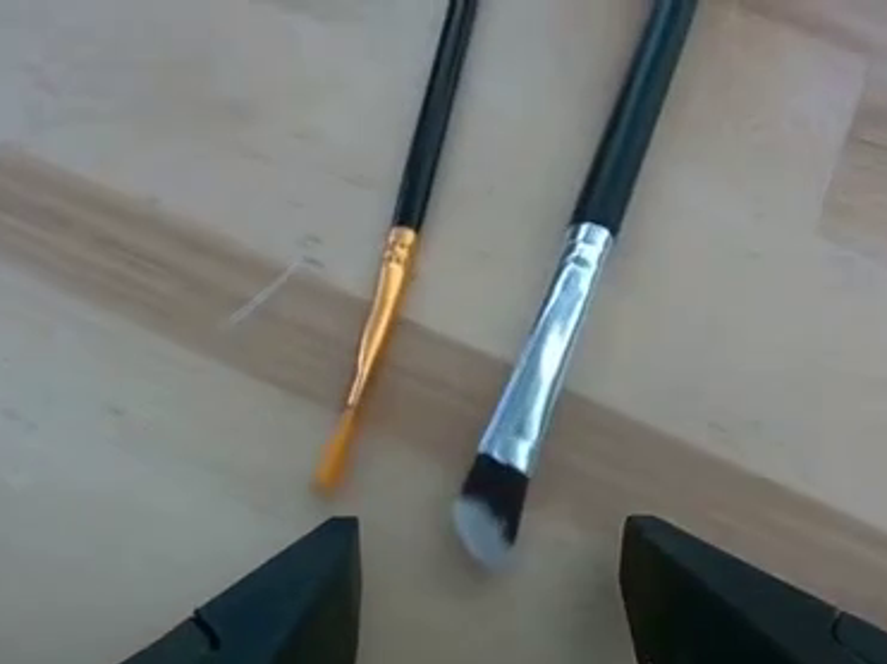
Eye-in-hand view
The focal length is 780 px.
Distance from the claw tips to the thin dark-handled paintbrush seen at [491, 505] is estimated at 0.008 meters.
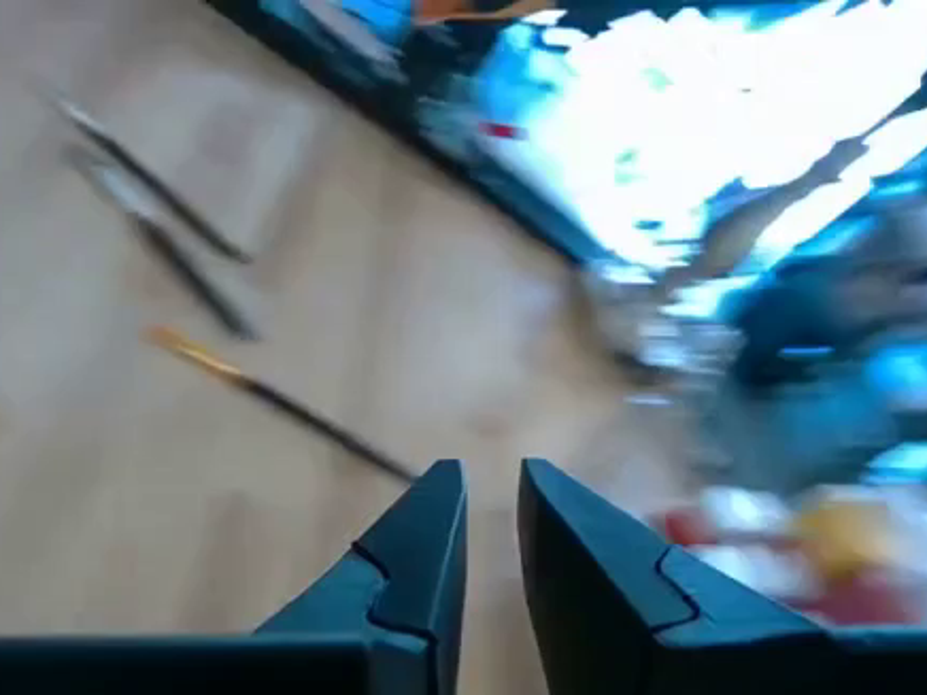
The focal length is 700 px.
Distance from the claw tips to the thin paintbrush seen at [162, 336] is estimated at 0.263 meters.
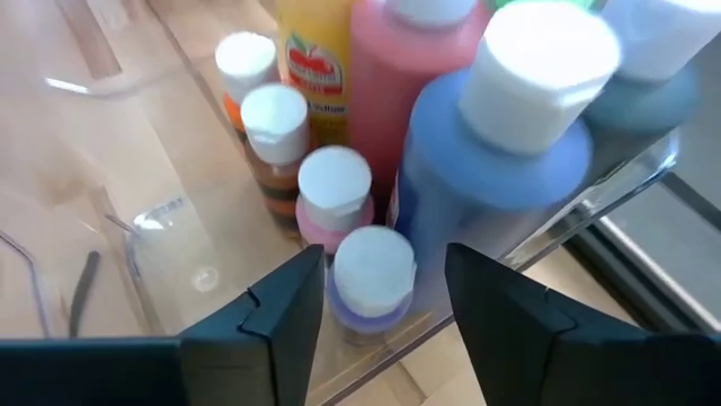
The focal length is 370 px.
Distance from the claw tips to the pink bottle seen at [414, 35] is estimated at 0.069 meters.
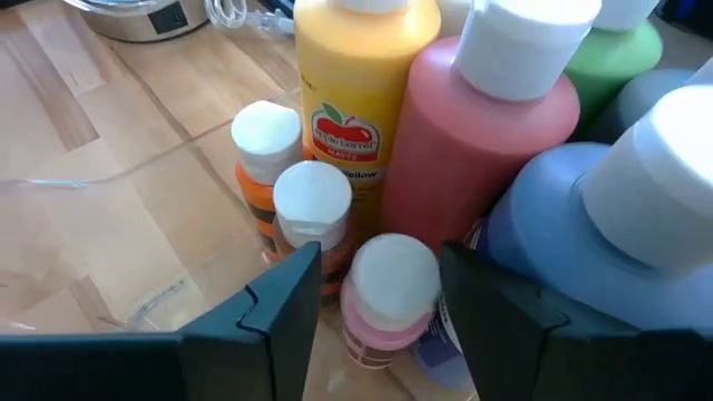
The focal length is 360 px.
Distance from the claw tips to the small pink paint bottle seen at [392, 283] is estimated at 0.008 meters.
